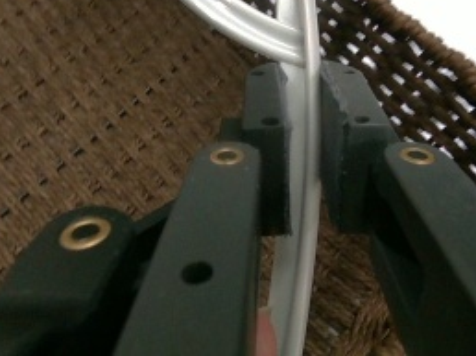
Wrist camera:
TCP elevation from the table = 5.9 inches
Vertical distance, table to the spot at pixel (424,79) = 4.1 inches
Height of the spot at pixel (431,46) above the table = 4.8 inches
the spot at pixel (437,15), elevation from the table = 0.0 inches
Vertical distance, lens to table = 9.7 inches
